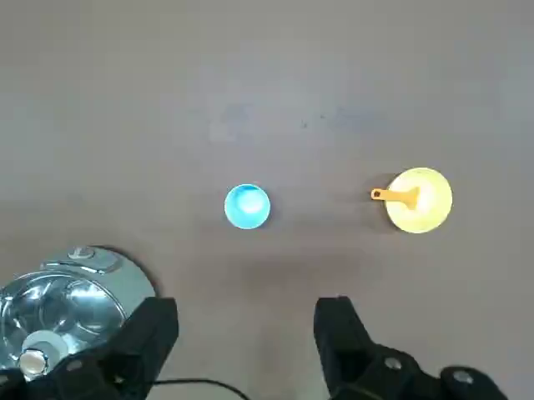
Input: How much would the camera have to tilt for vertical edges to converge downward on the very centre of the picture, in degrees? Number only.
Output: 8
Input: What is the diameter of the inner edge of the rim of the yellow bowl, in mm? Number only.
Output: 107
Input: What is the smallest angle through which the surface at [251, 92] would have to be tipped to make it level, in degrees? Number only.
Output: 0
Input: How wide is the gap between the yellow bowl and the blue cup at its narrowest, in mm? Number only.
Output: 215
